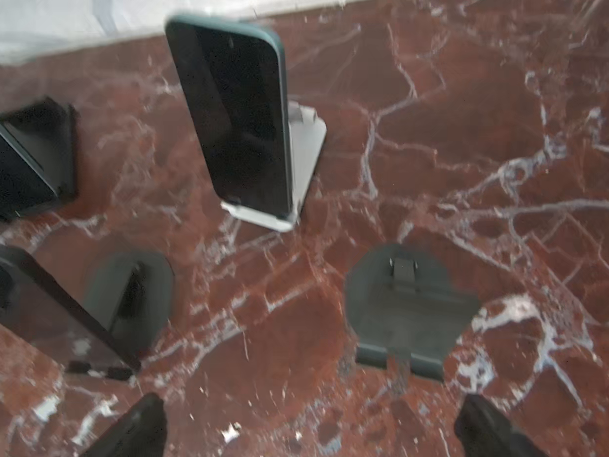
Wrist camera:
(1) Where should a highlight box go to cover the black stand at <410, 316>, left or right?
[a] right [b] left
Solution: [a] right
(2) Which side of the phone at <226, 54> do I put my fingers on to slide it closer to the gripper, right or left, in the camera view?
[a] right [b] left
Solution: [b] left
